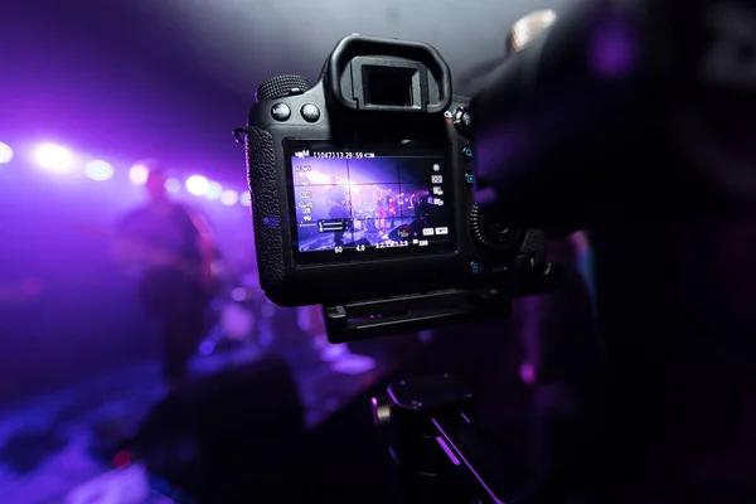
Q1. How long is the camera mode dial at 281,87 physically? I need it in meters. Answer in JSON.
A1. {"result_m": 0.021}

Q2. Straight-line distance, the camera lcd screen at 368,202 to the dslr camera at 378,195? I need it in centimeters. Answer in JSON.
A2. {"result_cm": 0.5}

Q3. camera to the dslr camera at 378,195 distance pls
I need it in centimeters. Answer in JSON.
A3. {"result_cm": 17.8}

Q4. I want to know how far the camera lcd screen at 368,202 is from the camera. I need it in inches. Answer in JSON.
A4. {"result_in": 7.0}

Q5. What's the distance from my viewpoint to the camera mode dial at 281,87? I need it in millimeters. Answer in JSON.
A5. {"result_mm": 170}

